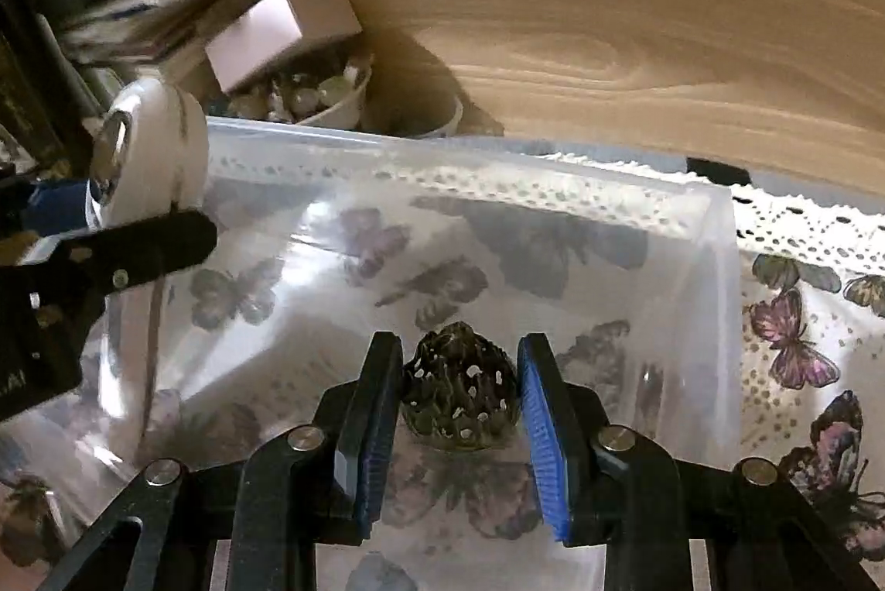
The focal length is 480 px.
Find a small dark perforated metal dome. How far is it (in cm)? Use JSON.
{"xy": [461, 394], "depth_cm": 11.0}
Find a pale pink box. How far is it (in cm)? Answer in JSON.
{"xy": [283, 30], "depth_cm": 23.3}
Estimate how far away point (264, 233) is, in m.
0.248
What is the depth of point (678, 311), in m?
0.193
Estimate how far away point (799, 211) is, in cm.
20.6
